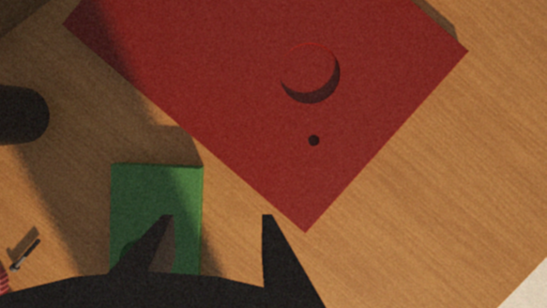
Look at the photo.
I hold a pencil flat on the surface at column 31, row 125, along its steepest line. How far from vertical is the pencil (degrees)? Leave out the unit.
0
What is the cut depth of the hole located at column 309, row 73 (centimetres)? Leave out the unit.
0.3
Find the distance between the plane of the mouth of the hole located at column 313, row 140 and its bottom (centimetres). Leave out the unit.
0.4
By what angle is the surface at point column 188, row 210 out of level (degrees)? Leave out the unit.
0
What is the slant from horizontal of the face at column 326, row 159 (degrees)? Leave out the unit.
0
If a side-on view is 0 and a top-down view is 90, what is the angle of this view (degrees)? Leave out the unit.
84
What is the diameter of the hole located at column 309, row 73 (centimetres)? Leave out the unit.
3.5
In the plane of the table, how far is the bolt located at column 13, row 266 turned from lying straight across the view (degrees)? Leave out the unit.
47
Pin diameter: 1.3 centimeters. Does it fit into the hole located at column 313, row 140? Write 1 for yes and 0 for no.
0
